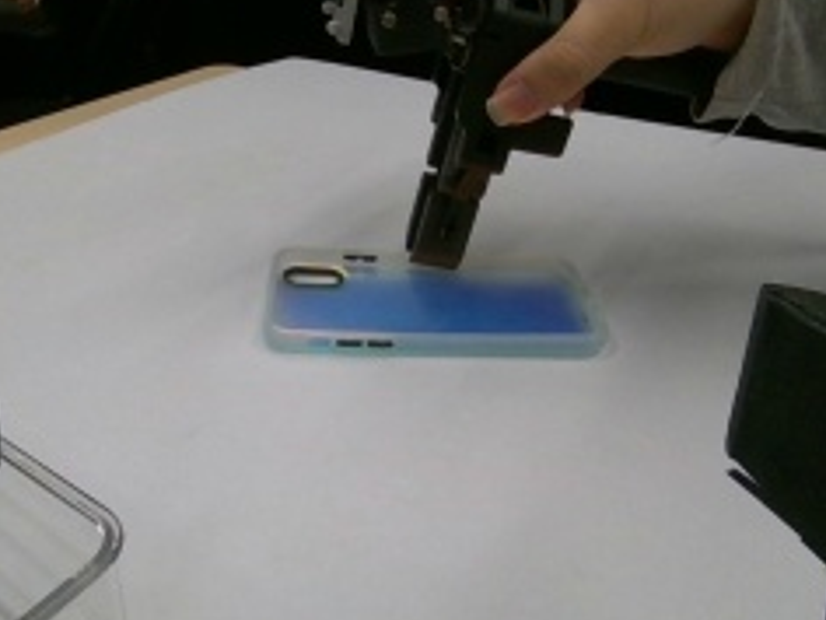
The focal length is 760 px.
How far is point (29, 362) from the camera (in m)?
0.315
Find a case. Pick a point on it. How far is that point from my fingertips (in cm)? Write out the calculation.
Where the fingertips would meet: pixel (380, 324), depth ≈ 11.2 cm
Case: pixel (432, 310), depth ≈ 34.9 cm
Ahead = object depth − fingertip depth = 34.9 − 11.2 = 23.7 cm
Right of the fingertips ≈ 4.5 cm
Down from the fingertips ≈ -0.2 cm
Distance = √(ahead² + right² + down²) = √(23.7² + 4.5² + (-0.2)²) = 24.1 cm
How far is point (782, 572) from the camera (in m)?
0.228
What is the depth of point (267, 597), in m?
0.220
